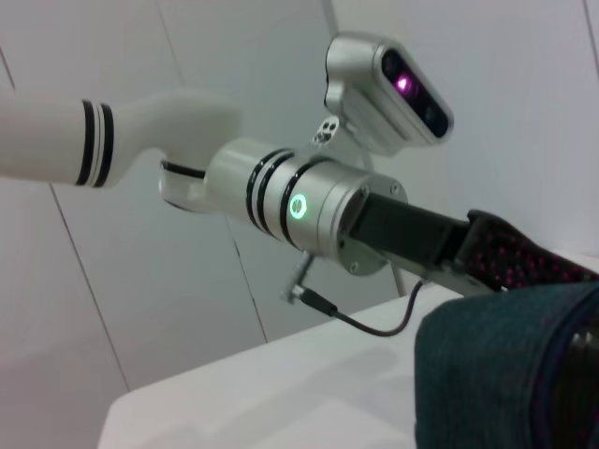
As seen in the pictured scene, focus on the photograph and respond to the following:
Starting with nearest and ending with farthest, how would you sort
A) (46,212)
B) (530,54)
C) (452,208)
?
1. (530,54)
2. (452,208)
3. (46,212)

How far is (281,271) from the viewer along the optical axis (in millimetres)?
1380

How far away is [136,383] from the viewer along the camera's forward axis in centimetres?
133.8

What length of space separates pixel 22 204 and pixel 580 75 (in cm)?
114.0

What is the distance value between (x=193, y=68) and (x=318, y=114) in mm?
312

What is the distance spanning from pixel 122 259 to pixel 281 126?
1.594 ft

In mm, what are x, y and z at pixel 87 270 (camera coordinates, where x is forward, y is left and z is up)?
(1303, 499, -101)

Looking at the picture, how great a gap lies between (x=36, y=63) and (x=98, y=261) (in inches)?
18.45

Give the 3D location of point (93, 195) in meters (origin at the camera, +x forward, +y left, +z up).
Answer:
(1.304, 0.487, 0.070)

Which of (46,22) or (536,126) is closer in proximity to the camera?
(536,126)

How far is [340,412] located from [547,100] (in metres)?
0.423

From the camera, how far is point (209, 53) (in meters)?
1.329

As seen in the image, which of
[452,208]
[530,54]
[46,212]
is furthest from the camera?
[46,212]

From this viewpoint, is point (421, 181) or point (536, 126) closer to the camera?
point (536, 126)

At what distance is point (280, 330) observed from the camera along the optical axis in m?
1.389

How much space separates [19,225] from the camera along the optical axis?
1.267m

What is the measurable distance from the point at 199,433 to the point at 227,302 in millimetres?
870

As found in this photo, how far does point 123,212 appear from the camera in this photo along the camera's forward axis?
4.307ft

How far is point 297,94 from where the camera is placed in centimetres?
135.3

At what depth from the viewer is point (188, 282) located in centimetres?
134.6

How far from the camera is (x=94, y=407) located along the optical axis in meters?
1.318

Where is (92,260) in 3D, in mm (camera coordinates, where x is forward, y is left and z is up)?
(1306, 490, -78)
